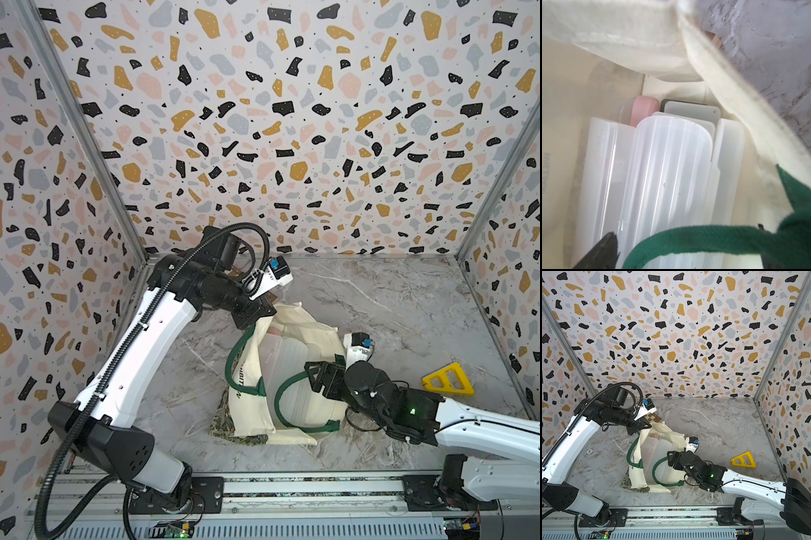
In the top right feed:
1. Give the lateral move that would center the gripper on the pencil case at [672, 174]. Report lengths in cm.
Left 1.4 cm.
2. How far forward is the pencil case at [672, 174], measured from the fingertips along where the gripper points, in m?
Around 0.054 m.
